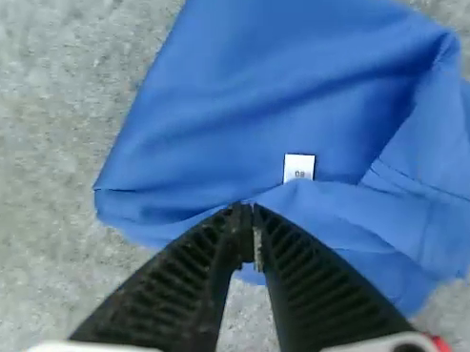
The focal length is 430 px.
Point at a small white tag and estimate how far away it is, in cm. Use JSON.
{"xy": [299, 168], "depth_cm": 22.3}
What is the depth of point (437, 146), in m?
0.21
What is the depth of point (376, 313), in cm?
9.0
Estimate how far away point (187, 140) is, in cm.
21.1
